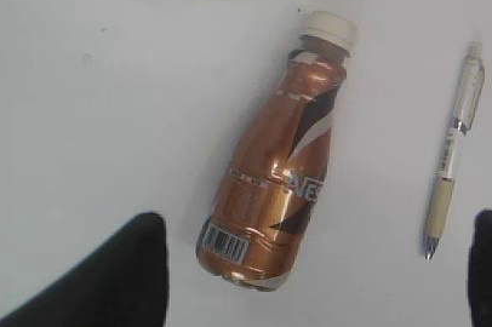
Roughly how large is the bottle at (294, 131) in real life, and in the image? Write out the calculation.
Physical size ≈ 16.3 cm
Opposite edges: (233, 281), (341, 17)
Size in pixels = sqrt((341 - 233)^2 + (281 - 17)^2) = 285 px
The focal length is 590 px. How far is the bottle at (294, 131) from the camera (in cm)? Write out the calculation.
Depth = focal length * physical size / size in pixels = 590 * 16.3 / 285 = 33.7 cm
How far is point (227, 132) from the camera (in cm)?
38.3
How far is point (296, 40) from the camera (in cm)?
39.1
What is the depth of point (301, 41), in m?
0.36
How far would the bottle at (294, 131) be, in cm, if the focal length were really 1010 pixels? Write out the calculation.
Depth = focal length * physical size / size in pixels = 1010 * 16.3 / 285 = 57.8 cm
